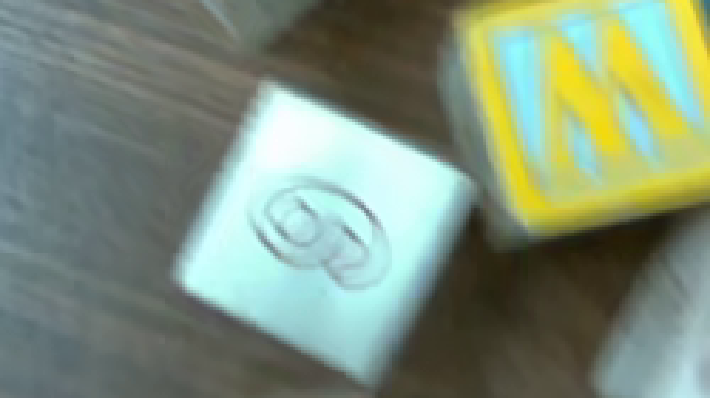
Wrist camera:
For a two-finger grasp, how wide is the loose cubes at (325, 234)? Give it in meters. Somewhere near 0.032 meters.
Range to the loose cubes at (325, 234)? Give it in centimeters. 12.2 centimeters from the camera.
